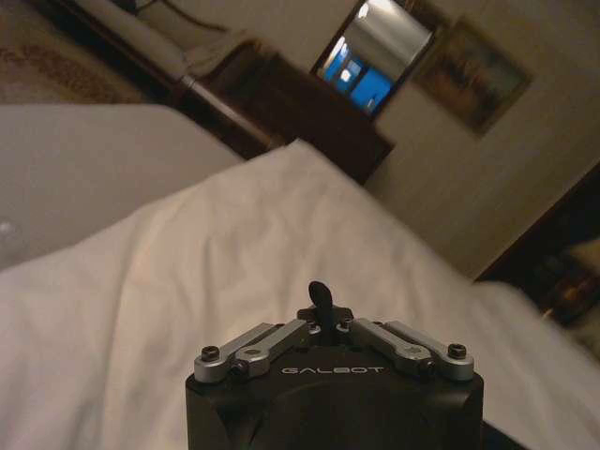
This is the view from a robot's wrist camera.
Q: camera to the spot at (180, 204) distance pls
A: 21.5 in
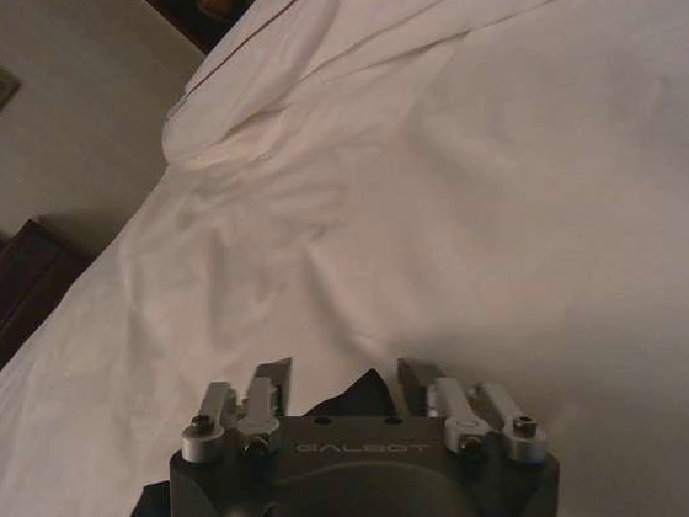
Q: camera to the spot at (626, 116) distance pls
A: 7.8 in
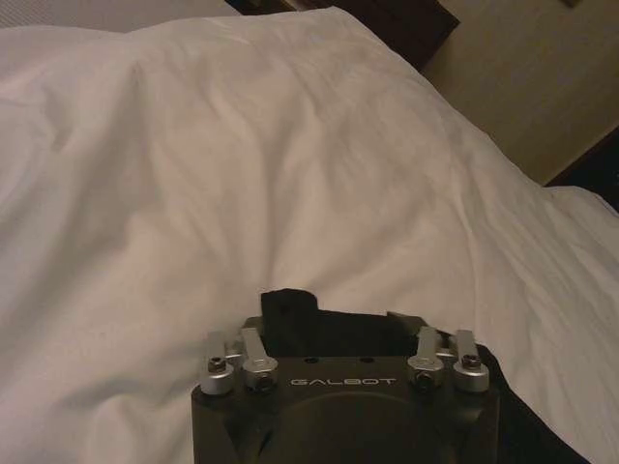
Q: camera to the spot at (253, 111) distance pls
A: 12.6 in
